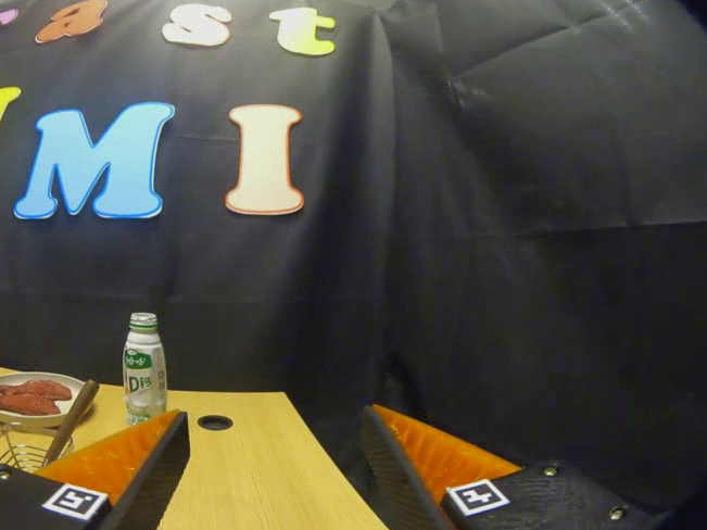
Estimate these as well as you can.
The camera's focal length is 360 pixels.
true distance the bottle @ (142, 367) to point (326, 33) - 106.6 cm.
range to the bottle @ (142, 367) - 36.9 cm.
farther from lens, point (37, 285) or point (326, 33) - Point (326, 33).
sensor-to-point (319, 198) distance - 74.8 cm.
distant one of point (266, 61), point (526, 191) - Point (266, 61).
